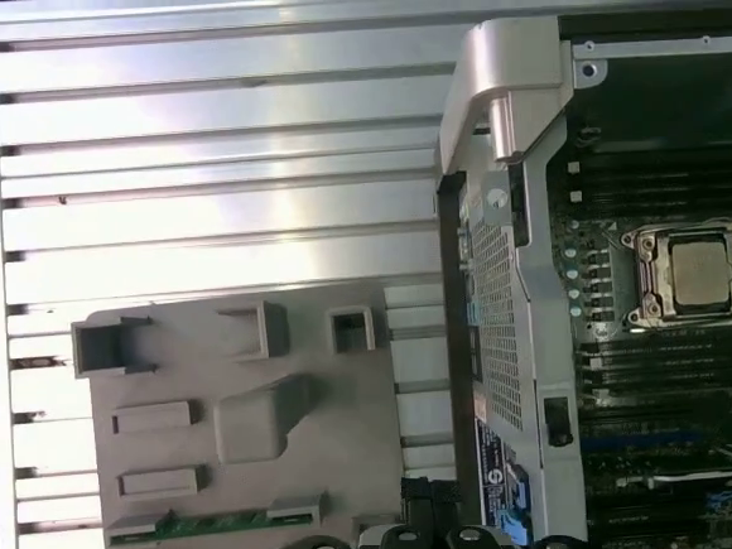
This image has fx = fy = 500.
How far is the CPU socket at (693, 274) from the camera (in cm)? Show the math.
Actual span ≈ 7.2 cm
Opposite edges: (690, 224), (698, 325)
Span in the image = √((698 - 690)² + (325 - 224)²) = 101 px
Distance = focal length · actual span / span in the image = 500 · 7.2 / 101 = 35.6 cm
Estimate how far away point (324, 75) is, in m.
0.375
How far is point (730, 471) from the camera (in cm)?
28.3
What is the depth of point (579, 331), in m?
0.354
